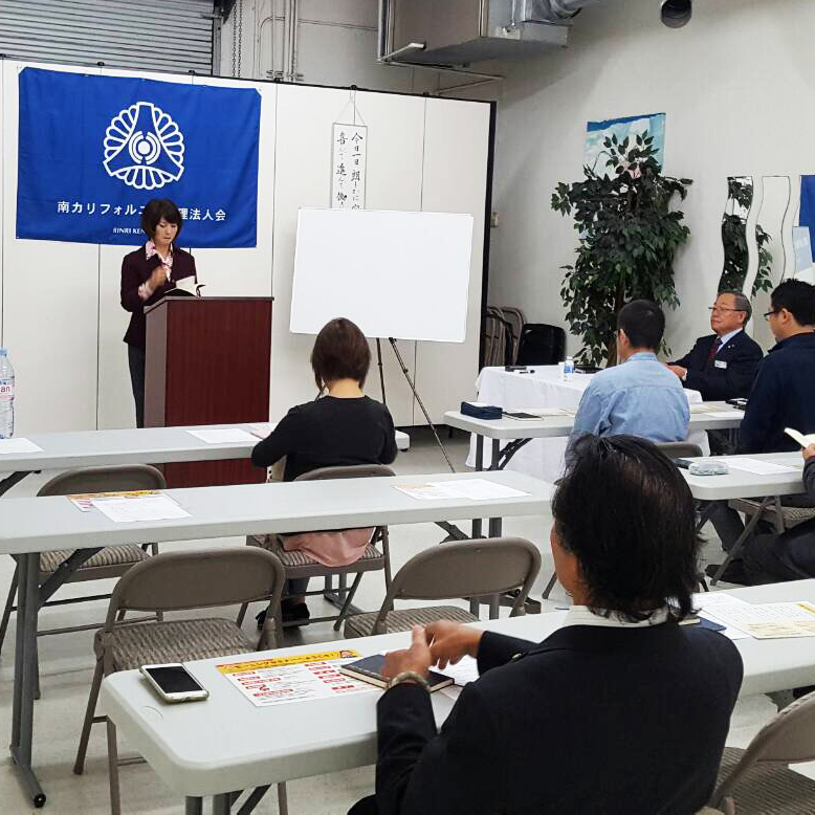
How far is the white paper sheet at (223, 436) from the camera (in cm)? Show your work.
Edge pixels: (186, 428), (260, 439)
Real size ≈ 27.1 cm
Size in the image = √((260 − 186)² + (439 − 428)²) = 75 px
Focal length ≈ 1190 px
Depth = focal length × real size / size in the image = 1190 × 27.1 / 75 = 430.0 cm
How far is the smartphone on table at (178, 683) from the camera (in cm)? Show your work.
Edge pixels: (141, 667), (208, 695)
Real size ≈ 11.9 cm
Size in the image = √((208 − 141)² + (695 − 667)²) = 73 px
Depth = focal length × real size / size in the image = 1190 × 11.9 / 73 = 194.0 cm
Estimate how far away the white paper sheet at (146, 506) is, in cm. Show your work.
Edge pixels: (90, 502), (190, 514)
Real size ≈ 26.8 cm
Size in the image = √((190 − 90)² + (514 − 502)²) = 101 px
Depth = focal length × real size / size in the image = 1190 × 26.8 / 101 = 315.8 cm
